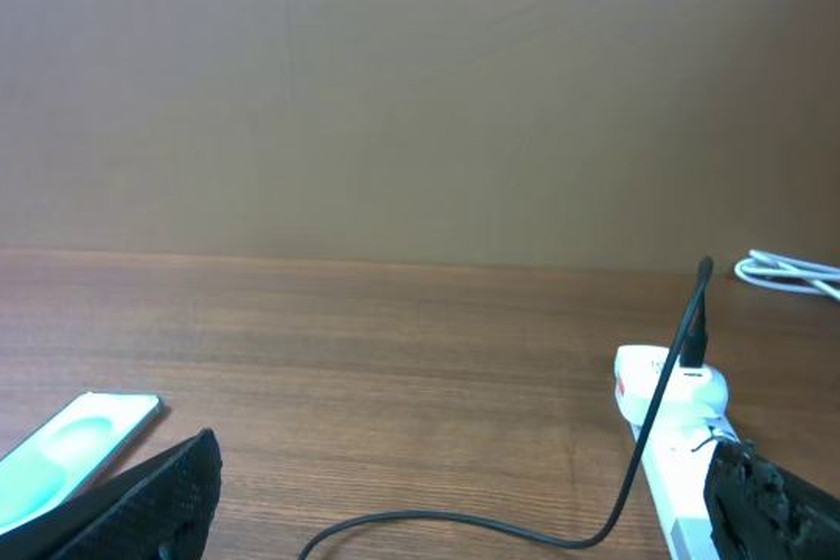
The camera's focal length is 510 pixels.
Tell me how far the end effector's fingertips are from the phone. (in inches) -> Straight-line range from the fingertips to the phone: 14.8 inches.
